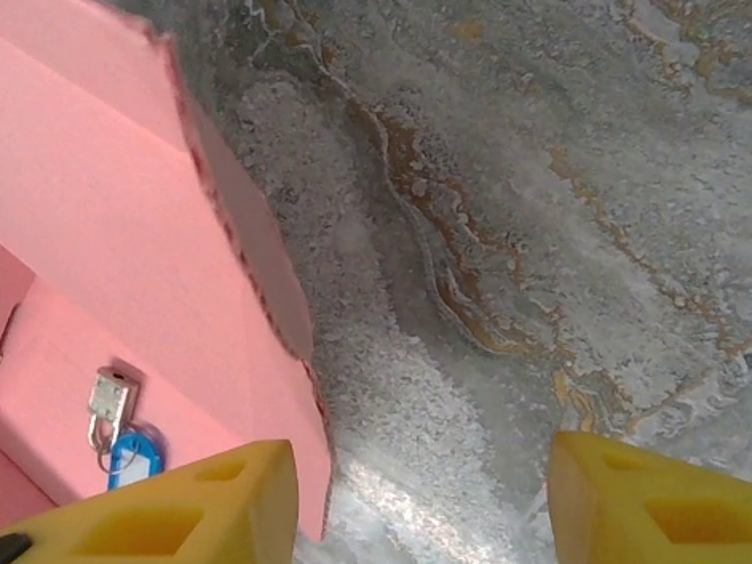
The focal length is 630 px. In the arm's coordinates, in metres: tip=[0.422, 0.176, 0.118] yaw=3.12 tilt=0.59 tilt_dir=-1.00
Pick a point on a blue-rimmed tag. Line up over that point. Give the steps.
Blue-rimmed tag: pixel (134, 460)
Going straight down, the gripper lands at: (535, 358)
Gap right in the image: about -0.153 m
Gap up in the image: about -0.045 m
Image right, in the arm's axes = (cos(yaw), sin(yaw)) = (cos(3.12), sin(3.12)) = (-1.000, 0.022)
Image up, in the arm's axes = (-sin(yaw), cos(yaw)) = (-0.022, -1.000)
Move = gap right * image right + gap up * image up = -0.153 * (-1.000, 0.022) + (-0.045) * (-0.022, -1.000) = (0.154, 0.042) m
New position = tip + move = (0.422, 0.176) + (0.154, 0.042) = (0.576, 0.218) m
Length of the move = sqrt(0.154^2 + 0.042^2) = 0.160 m
Lined up already (within 0.02 m)? 0.160 >= 0.02, so no
